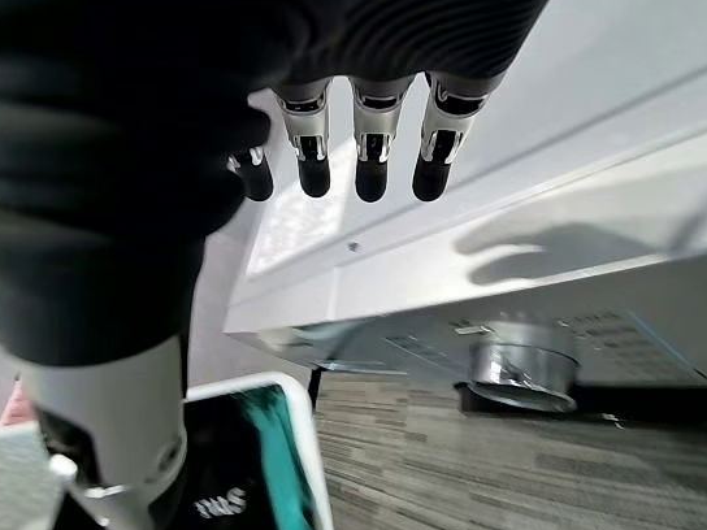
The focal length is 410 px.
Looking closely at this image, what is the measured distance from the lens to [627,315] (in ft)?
0.67

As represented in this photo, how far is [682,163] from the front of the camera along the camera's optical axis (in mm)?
156

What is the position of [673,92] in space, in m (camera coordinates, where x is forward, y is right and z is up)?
(0.137, 0.105, 0.056)

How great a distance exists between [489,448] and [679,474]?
387 millimetres

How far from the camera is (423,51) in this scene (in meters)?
0.08

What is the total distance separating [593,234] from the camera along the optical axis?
18.1 cm

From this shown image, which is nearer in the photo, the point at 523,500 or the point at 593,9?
the point at 593,9

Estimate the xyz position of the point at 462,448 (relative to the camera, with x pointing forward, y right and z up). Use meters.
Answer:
(1.063, 0.282, -0.479)

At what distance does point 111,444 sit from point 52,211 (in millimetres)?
40

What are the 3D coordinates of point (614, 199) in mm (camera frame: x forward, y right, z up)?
(175, 109, 27)

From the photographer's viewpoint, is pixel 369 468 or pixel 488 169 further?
pixel 369 468

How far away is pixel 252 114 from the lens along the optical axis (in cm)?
5.8

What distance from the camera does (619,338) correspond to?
0.746 ft

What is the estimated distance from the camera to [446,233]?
247 millimetres

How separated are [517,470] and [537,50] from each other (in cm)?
97.4

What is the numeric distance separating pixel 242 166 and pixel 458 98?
0.265 ft

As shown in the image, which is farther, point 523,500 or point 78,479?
point 523,500

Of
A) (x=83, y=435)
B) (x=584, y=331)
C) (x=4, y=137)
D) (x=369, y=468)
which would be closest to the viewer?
(x=4, y=137)

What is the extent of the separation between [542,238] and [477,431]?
3.223 ft

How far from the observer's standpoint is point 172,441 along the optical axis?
0.07 m

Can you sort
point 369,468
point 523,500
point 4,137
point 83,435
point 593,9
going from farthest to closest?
1. point 369,468
2. point 523,500
3. point 593,9
4. point 83,435
5. point 4,137

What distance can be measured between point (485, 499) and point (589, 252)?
38.55 inches

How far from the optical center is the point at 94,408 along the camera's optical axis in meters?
0.06
